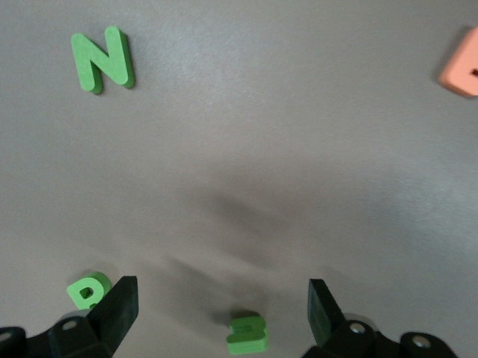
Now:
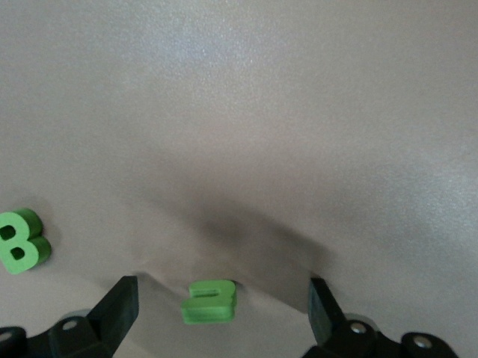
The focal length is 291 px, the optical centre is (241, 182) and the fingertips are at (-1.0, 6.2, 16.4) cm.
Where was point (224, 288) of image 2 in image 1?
[256, 323]
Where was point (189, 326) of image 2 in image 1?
[234, 356]
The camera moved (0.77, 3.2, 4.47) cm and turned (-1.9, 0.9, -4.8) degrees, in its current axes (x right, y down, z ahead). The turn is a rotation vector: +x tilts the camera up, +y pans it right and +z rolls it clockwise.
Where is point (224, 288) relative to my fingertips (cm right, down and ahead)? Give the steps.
In image 1: (256, 323)
Lens distortion: small
With the camera's turn undone = (256, 323) rotated by (1.9, -0.9, 4.8) degrees = (240, 312)
Disparity in y = 312 - 288 = 24 px
Pixels from centre = 312 - 182 = 130 px
Depth = (focal length · move down - pixels from centre · move ahead) / disparity = (291 · 3.2 - 130 · 4.47) / 24 = (931.2 - 581.1) / 24 = 350.1 / 24 = 14.6 cm
Right of the camera = (x - centre x) · depth / focal length = (224 - 241) · 14.6 / 291 = -0.9 cm
Down from the camera = (y - centre y) · depth / focal length = (288 - 182) · 14.6 / 291 = 5.3 cm
From the fingertips = (right, down, depth) - fingertips = (-0.9, 5.3, 14.6) - (-1.0, 6.2, 16.4) = (0.1, -0.9, -1.8) cm
Between the fingers? maybe
